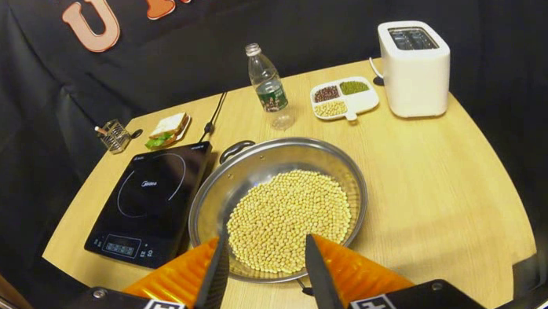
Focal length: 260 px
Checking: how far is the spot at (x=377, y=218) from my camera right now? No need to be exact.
13 in
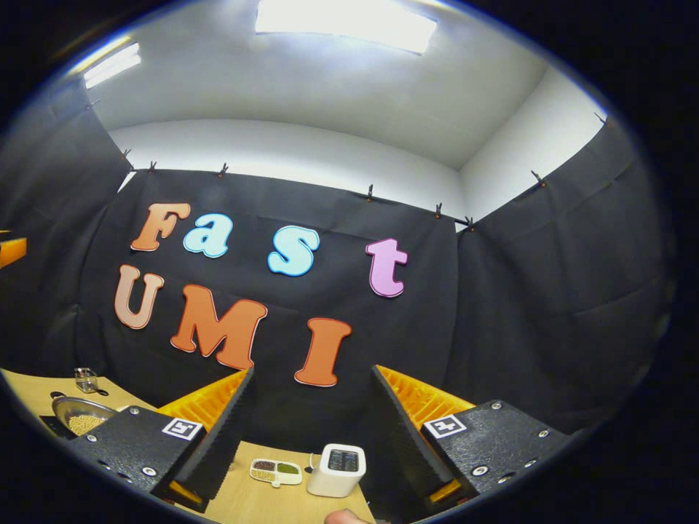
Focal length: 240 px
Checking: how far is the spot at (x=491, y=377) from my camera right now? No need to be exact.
26 in
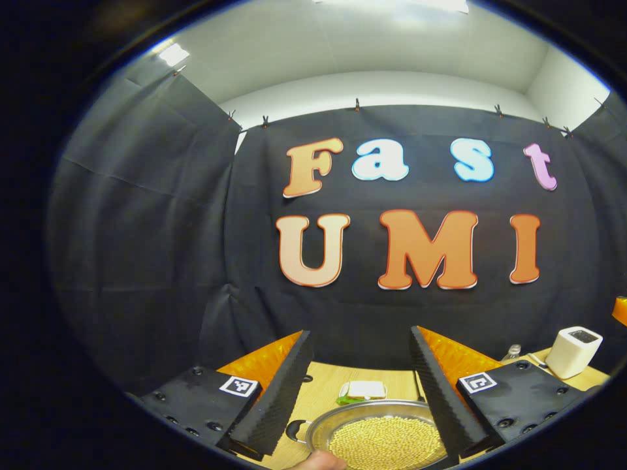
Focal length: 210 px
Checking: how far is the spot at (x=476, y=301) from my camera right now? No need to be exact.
20 in
